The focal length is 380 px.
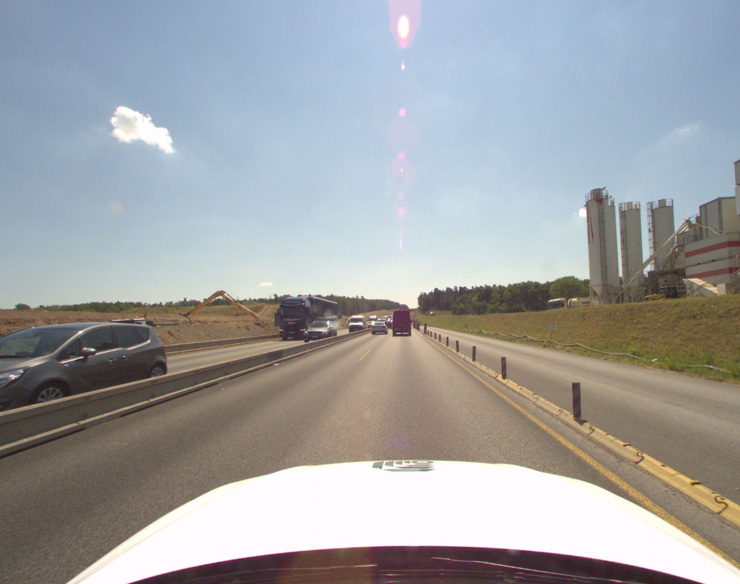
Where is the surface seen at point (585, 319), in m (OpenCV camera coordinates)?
(15.32, 1.93, 25.39)

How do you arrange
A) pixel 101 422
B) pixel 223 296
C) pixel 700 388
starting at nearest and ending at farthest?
pixel 101 422 → pixel 700 388 → pixel 223 296

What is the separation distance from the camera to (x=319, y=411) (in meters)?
6.42

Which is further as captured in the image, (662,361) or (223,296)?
(223,296)

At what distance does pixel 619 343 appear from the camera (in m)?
18.4

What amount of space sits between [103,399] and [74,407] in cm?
52

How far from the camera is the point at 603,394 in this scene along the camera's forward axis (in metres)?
7.13

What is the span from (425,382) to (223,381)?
526 centimetres

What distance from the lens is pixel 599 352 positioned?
1547 cm

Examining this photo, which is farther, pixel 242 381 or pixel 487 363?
pixel 487 363

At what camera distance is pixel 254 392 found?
8517mm

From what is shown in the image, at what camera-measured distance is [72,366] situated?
6.99m

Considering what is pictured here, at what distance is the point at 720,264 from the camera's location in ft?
118

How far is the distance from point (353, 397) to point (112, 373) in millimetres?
4713

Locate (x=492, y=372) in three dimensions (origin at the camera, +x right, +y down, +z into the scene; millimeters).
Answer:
(3426, 2196, 10024)

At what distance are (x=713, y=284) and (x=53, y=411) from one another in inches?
1836

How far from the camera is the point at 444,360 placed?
563 inches

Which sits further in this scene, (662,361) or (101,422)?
(662,361)

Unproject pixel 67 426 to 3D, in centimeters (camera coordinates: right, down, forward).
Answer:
(-421, 187, 548)

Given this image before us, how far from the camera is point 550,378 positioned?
359 inches

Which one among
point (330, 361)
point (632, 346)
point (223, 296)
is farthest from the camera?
point (223, 296)

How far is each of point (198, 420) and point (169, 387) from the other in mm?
2320

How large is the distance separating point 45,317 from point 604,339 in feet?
186
